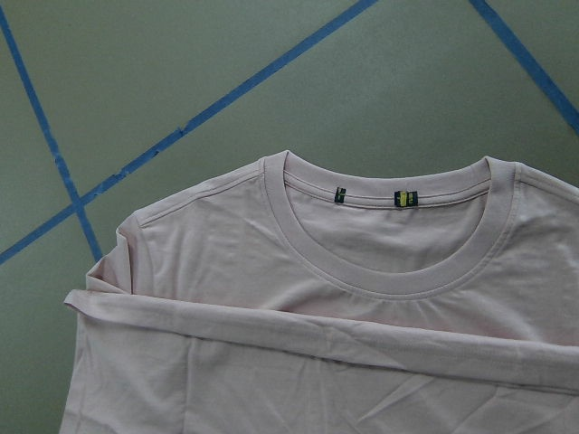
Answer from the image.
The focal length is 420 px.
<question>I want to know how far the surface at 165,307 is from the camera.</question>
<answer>362 millimeters</answer>
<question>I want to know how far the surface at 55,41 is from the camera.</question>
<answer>446 millimeters</answer>
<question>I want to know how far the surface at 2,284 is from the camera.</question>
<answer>418 millimeters</answer>
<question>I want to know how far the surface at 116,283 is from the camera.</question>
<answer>381 millimeters</answer>
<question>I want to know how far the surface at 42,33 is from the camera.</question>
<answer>454 millimeters</answer>
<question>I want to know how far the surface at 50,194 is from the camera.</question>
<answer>417 millimeters</answer>
